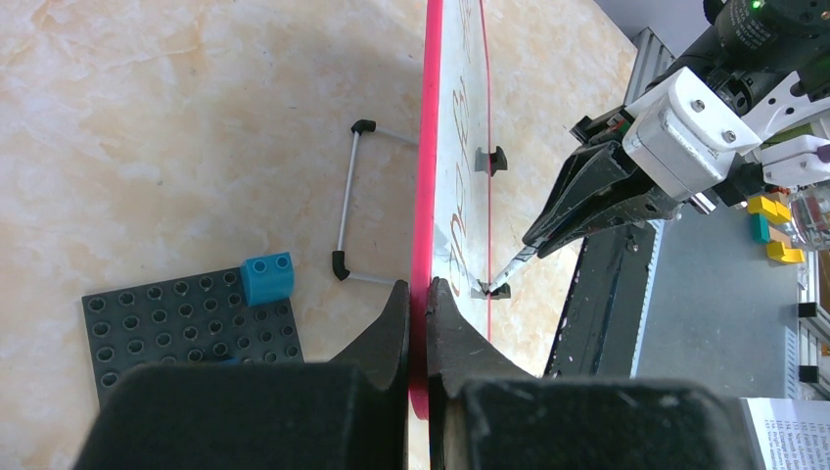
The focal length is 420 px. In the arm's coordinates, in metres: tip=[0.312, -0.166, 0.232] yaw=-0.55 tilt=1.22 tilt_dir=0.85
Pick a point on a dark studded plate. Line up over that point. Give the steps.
Dark studded plate: pixel (166, 327)
Going straight down, the gripper lands at: (299, 335)
Offset right in the picture: about -0.092 m
Offset up in the picture: about 0.000 m
Picture right, in the arm's axes = (cos(yaw), sin(yaw)) = (cos(-0.55), sin(-0.55)) = (0.853, -0.523)
Picture up, in the arm's axes = (-sin(yaw), cos(yaw)) = (0.523, 0.853)
Move = offset right * picture right + offset up * picture up = -0.092 * (0.853, -0.523) + 0.000 * (0.523, 0.853) = (-0.078, 0.048) m
Goal = tip + move = (0.312, -0.166) + (-0.078, 0.048) = (0.234, -0.118) m
Distance to move = sqrt((-0.078)^2 + 0.048^2) = 0.092 m
Lined up already (within 0.02 m)? 0.092 >= 0.02, so no
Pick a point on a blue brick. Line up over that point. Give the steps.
Blue brick: pixel (267, 278)
Going straight down, the gripper lands at: (299, 335)
Offset right in the picture: about -0.033 m
Offset up in the picture: about 0.035 m
Picture right, in the arm's axes = (cos(yaw), sin(yaw)) = (cos(-0.55), sin(-0.55)) = (0.853, -0.523)
Picture up, in the arm's axes = (-sin(yaw), cos(yaw)) = (0.523, 0.853)
Move = offset right * picture right + offset up * picture up = -0.033 * (0.853, -0.523) + 0.035 * (0.523, 0.853) = (-0.010, 0.047) m
Goal = tip + move = (0.312, -0.166) + (-0.010, 0.047) = (0.302, -0.119) m
Distance to move = sqrt((-0.010)^2 + 0.047^2) = 0.048 m
Lined up already (within 0.02 m)? 0.048 >= 0.02, so no
